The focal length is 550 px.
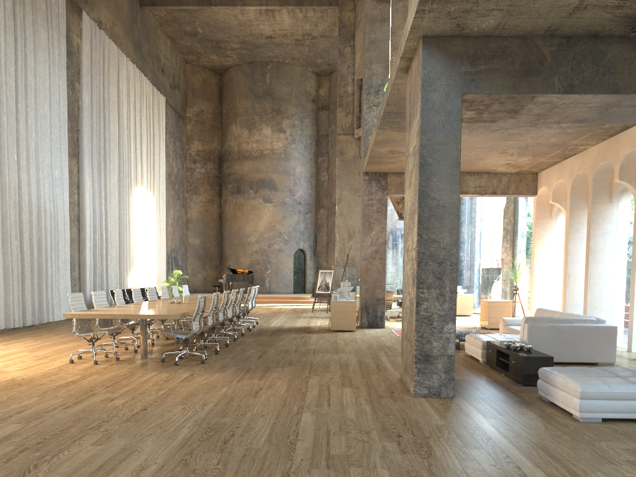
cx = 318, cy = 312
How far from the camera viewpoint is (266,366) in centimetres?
793

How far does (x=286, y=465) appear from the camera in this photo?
383cm

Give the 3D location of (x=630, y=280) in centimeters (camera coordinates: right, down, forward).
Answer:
(1729, -177, 3024)

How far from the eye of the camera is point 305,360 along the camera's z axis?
848 cm

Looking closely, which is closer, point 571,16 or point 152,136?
point 571,16

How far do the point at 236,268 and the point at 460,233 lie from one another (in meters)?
11.6

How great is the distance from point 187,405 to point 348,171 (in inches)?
636

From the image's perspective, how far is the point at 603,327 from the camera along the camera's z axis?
324 inches

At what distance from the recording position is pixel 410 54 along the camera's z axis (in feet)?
20.4

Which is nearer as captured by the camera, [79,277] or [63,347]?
[63,347]

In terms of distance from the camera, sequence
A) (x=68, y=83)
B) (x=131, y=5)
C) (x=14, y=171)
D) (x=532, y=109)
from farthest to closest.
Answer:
(x=131, y=5) → (x=68, y=83) → (x=14, y=171) → (x=532, y=109)

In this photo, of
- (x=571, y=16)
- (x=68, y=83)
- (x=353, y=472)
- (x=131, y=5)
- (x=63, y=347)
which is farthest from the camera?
(x=131, y=5)

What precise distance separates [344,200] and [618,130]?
1182 centimetres

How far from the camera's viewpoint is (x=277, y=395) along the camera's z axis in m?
6.00

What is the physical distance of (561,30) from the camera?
5.57 metres

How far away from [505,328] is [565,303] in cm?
198

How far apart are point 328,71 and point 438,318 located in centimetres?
2488

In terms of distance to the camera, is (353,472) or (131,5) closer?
(353,472)

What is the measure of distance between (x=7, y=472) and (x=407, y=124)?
5.62 metres

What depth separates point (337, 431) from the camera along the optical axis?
465cm

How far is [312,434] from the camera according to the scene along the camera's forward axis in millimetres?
4575

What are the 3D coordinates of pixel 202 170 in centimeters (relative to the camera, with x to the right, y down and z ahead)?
(-583, -714, 2748)

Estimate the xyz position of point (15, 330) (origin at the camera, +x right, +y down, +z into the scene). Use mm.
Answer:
(-6826, 415, 12305)
